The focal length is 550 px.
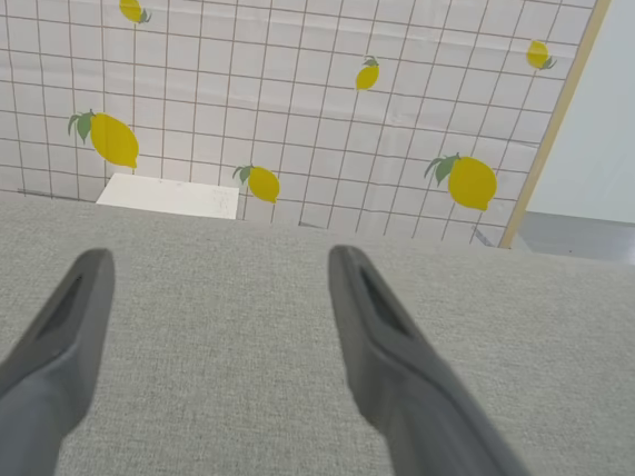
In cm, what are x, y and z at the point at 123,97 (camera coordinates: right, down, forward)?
(-30.0, -22.3, 80.1)

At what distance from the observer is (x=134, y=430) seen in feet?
0.72

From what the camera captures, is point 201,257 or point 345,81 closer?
point 201,257

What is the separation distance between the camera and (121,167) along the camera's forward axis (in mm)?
863

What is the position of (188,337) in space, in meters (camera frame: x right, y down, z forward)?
(-0.066, 0.051, 0.272)

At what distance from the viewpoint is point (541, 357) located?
0.32 meters

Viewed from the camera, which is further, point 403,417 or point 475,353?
point 475,353

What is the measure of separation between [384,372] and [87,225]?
0.33 metres

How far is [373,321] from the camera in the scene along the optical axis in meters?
0.09

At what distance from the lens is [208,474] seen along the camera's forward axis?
0.21 metres

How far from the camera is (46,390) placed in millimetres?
71

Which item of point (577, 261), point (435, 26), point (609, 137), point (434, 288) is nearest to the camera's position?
point (434, 288)

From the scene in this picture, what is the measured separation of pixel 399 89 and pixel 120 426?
0.72 m

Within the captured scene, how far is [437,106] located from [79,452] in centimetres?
76.6

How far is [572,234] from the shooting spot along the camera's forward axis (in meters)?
1.21

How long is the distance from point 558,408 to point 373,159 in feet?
2.13

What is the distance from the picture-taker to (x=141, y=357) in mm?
255

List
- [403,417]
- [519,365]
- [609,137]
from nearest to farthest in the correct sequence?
[403,417] < [519,365] < [609,137]

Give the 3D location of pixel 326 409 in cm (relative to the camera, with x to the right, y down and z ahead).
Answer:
(0.3, 7.7, 25.0)

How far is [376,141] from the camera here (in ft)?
2.89

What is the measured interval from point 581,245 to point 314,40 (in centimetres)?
74.3

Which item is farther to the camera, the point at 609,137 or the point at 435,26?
the point at 609,137
